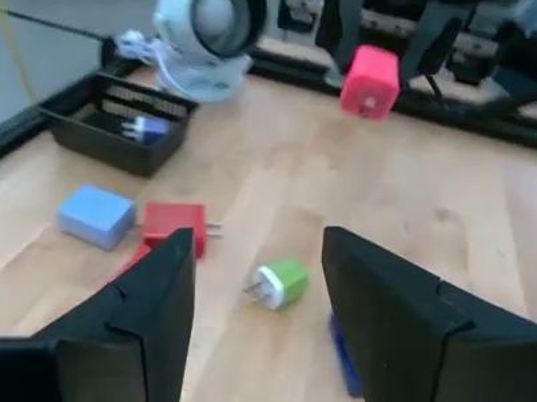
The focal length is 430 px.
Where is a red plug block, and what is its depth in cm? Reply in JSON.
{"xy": [372, 87], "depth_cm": 29.1}
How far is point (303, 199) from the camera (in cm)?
46.9
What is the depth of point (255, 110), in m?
0.619
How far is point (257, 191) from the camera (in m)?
0.472
